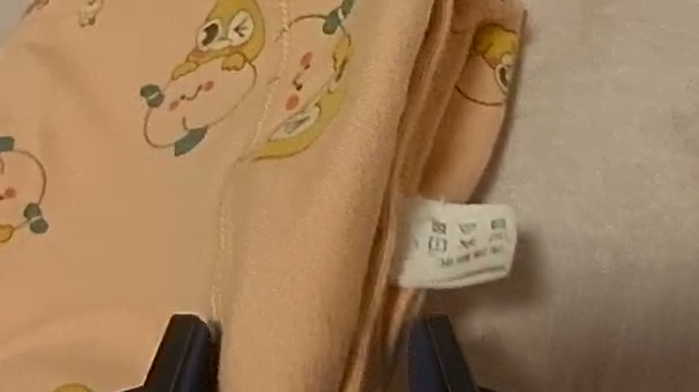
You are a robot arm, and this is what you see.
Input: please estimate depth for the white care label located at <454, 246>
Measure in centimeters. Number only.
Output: 11.0
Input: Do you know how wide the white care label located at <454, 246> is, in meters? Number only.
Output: 0.019
